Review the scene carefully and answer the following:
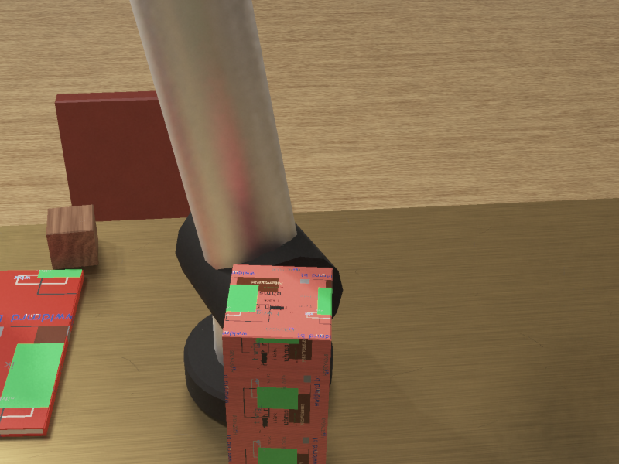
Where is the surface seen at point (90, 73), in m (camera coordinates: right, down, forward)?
(-0.765, -0.554, 3.204)

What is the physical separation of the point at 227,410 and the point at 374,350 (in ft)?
0.871

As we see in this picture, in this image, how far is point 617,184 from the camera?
2701mm

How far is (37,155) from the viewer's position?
108.96 inches

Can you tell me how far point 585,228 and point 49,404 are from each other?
59.9 cm

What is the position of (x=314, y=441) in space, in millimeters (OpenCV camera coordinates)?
(3, 146, 635)

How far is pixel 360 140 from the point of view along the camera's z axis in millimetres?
2876

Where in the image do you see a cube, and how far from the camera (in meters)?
(72, 237), 0.923 meters

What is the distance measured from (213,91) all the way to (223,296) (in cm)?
17.6

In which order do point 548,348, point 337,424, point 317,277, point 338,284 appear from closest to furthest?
1. point 317,277
2. point 338,284
3. point 337,424
4. point 548,348

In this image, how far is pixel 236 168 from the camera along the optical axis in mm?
640

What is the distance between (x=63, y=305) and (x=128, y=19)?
287.7 cm

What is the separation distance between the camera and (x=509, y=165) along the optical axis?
2776mm

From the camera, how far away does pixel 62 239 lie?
92.3cm

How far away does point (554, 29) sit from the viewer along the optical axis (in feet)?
11.732

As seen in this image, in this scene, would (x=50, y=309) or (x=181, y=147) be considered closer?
(x=181, y=147)

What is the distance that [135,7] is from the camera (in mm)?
575

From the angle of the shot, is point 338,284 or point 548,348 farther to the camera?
point 548,348
